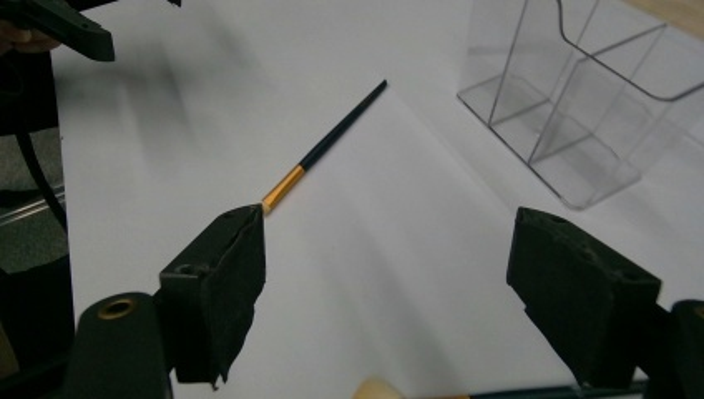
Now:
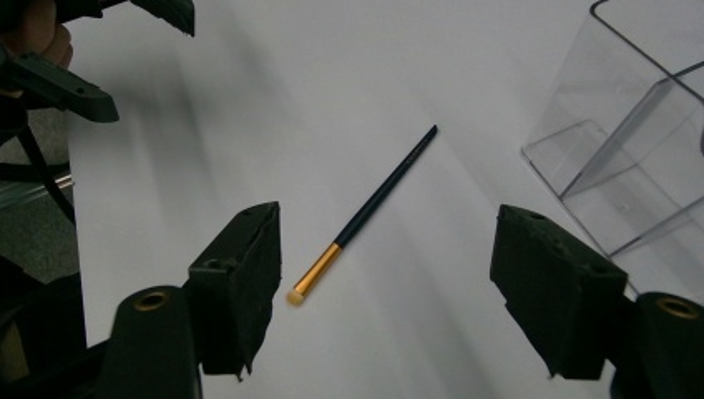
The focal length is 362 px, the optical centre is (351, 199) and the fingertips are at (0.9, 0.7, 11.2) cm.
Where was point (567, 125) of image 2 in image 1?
[492, 75]
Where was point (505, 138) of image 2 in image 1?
[443, 87]
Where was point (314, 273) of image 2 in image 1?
[279, 190]
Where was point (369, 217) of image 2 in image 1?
[330, 146]
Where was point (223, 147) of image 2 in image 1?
[202, 108]
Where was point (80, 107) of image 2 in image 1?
[83, 43]
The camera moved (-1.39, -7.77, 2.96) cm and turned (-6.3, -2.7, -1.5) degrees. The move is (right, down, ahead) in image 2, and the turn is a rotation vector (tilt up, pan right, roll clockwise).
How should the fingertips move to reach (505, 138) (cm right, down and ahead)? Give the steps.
Same point in image 1: (443, 87)
Lens distortion: small
With the camera's turn undone = (443, 87) rotated by (6.3, 2.7, 1.5) degrees = (469, 43)
Shift in y = 43 − 138 = -95 px
Pixels from centre = 43 − 199 = -156 px
Depth = (focal length × move down − pixels from centre × move ahead) ÷ shift = (362 × (-7.77) − (-156) × 2.96) ÷ (-95) = (-2812.74 − (-461.76)) ÷ (-95) = -2350.98 ÷ (-95) = 24.7 cm
Right of the camera = (x − centre x) × depth ÷ focal length = (505 − 351) × 24.7 ÷ 362 = 10.5 cm
Down from the camera = (y − centre y) × depth ÷ focal length = (138 − 199) × 24.7 ÷ 362 = -4.2 cm
Offset = (right, down, depth) − fingertips = (10.5, -4.2, 24.7) − (0.9, 0.7, 11.2) = (9.6, -4.9, 13.5) cm
Between the fingers? no
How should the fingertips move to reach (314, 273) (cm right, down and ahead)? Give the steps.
Same point in image 1: (279, 190)
Lens distortion: small
With the camera's turn undone = (279, 190) rotated by (6.3, 2.7, 1.5) degrees = (297, 148)
Shift in y = 148 − 273 = -125 px
Pixels from centre = 148 − 199 = -51 px
Depth = (focal length × move down − pixels from centre × move ahead) ÷ shift = (362 × (-7.77) − (-51) × 2.96) ÷ (-125) = (-2812.74 − (-150.96)) ÷ (-125) = -2661.78 ÷ (-125) = 21.3 cm
Right of the camera = (x − centre x) × depth ÷ focal length = (314 − 351) × 21.3 ÷ 362 = -2.2 cm
Down from the camera = (y − centre y) × depth ÷ focal length = (273 − 199) × 21.3 ÷ 362 = 4.4 cm
Offset = (right, down, depth) − fingertips = (-2.2, 4.4, 21.3) − (0.9, 0.7, 11.2) = (-3.1, 3.7, 10.1) cm
Between the fingers? no
